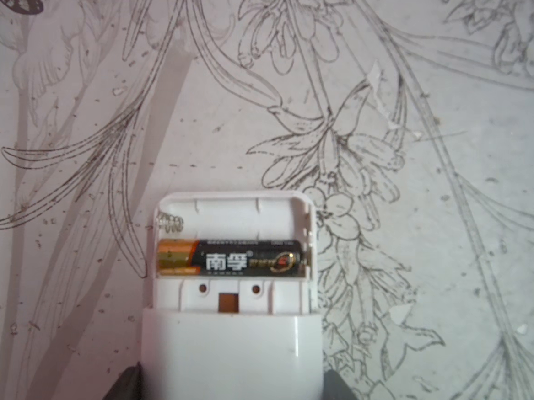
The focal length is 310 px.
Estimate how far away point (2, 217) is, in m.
0.130
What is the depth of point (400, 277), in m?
0.097
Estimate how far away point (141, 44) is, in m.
0.126
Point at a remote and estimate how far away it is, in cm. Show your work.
Position in the image: (231, 372)
Edges: (141, 343), (321, 341)
Apparent size = √((321 − 141)² + (343 − 341)²) = 180 px
Physical size ≈ 5.2 cm
Depth = focal length × physical size / apparent size = 310 × 5.2 / 180 = 9.0 cm
